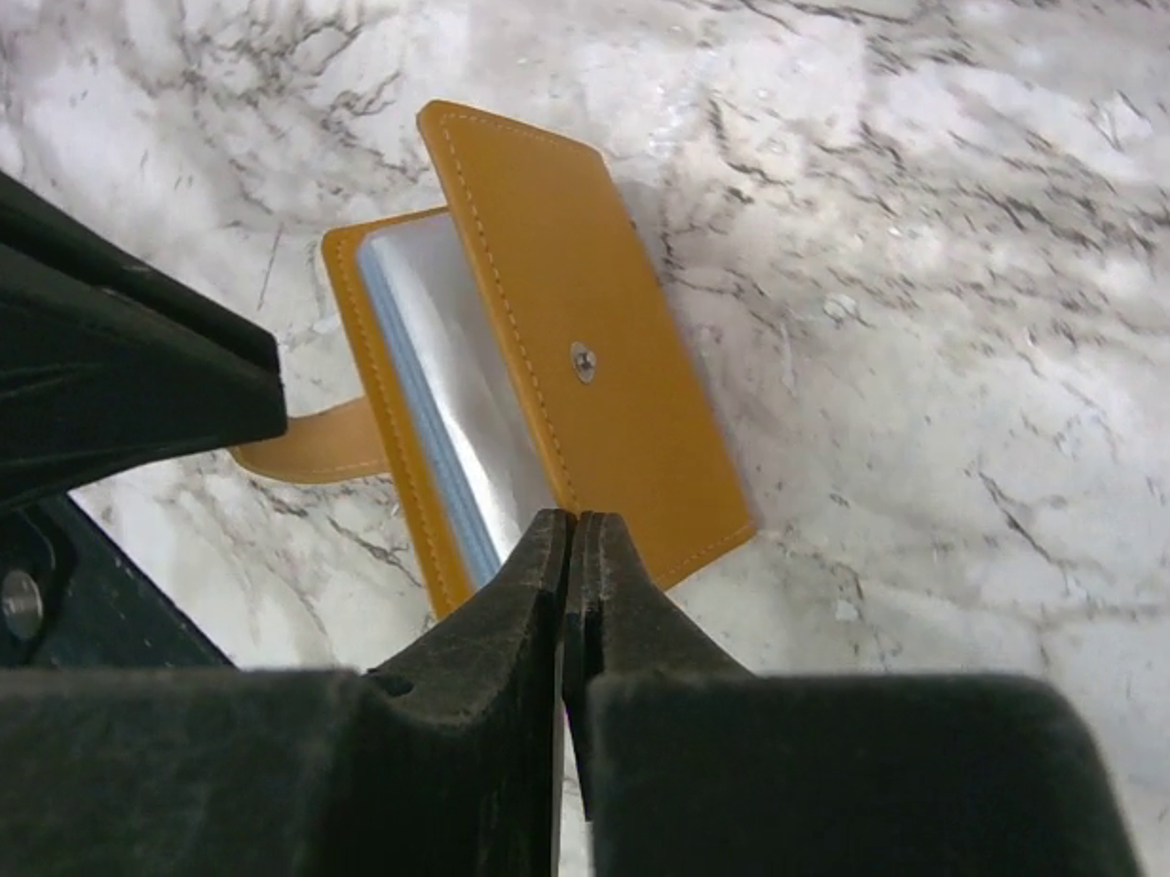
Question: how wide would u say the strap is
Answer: 0.016 m

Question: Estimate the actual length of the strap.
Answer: 0.032 m

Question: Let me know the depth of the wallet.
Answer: 0.173 m

